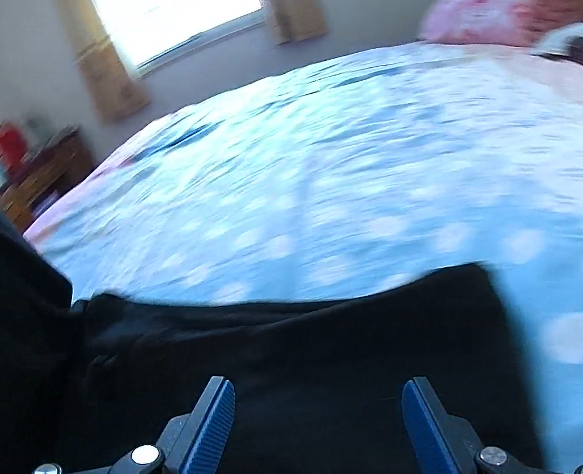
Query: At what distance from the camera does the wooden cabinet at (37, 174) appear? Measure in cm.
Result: 187.9 cm, roughly.
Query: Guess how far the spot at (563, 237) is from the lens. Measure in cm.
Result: It's 18.0 cm away.
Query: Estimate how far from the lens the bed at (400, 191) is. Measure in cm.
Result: The bed at (400, 191) sits about 31.8 cm away.
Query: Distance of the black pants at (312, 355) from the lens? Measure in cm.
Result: About 18.9 cm from the camera.
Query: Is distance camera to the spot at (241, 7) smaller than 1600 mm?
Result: nope
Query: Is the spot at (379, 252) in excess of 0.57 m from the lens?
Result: nope
